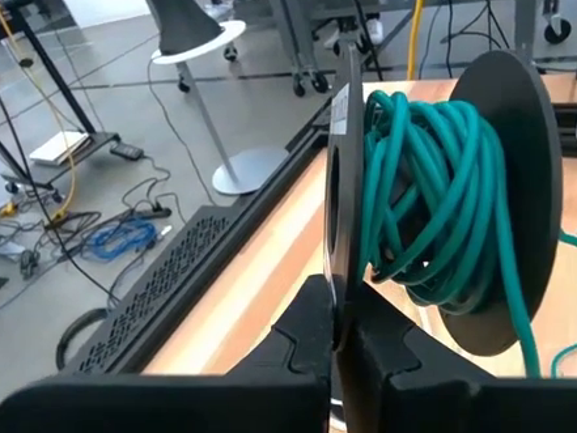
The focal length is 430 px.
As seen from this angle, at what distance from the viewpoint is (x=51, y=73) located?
2478 mm

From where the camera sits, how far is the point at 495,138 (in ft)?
0.359

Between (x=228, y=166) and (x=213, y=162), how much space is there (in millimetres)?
253

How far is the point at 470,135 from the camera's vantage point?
10.5 centimetres

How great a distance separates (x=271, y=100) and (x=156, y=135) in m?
0.763

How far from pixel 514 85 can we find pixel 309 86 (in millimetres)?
2559

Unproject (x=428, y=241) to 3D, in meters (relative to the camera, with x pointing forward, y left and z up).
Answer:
(0.103, -0.034, -0.006)

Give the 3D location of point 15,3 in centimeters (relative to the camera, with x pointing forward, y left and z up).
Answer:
(203.9, 131.2, 102.4)

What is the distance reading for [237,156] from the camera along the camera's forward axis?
2.118 meters

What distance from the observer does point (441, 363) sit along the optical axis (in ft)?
0.199

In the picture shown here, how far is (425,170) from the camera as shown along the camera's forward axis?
0.103 meters

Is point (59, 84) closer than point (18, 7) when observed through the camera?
No

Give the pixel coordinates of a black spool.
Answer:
(531, 190)

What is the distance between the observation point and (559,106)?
437 mm

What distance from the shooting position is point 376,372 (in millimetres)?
65

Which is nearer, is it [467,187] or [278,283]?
[467,187]

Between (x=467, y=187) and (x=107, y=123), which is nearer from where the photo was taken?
(x=467, y=187)
